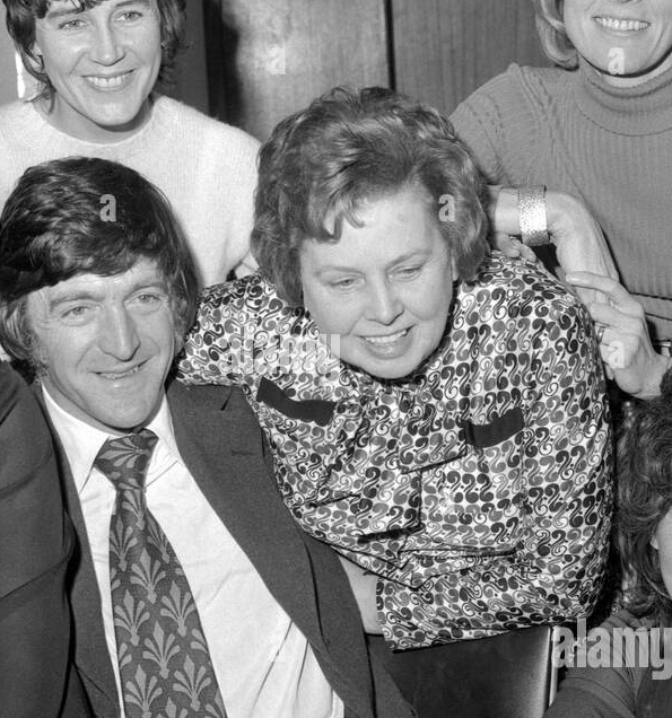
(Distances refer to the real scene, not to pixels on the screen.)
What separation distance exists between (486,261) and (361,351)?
0.21m

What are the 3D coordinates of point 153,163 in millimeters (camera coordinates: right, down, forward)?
(-275, -294, 2408)

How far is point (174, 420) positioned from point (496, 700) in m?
0.55

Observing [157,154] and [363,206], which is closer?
[363,206]

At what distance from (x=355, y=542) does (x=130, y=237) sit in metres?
0.47

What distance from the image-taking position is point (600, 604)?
6.87 feet

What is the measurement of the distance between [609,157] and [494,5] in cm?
255

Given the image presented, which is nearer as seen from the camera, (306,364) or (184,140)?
(306,364)

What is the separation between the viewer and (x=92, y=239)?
1964 millimetres

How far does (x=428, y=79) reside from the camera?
4.85 metres

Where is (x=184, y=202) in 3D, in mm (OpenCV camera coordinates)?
(-228, -235, 2406)

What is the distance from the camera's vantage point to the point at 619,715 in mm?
1962

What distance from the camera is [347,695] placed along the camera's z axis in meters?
1.96

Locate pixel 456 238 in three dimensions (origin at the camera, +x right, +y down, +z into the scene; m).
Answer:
(0.15, -0.15, 1.95)

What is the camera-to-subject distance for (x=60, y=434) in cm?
202

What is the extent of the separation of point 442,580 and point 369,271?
0.41 m

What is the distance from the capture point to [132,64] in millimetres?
2328

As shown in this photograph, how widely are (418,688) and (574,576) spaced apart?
0.86 feet

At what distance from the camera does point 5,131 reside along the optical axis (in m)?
2.38

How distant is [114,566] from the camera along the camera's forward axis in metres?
1.96

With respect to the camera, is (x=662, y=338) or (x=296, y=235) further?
(x=662, y=338)
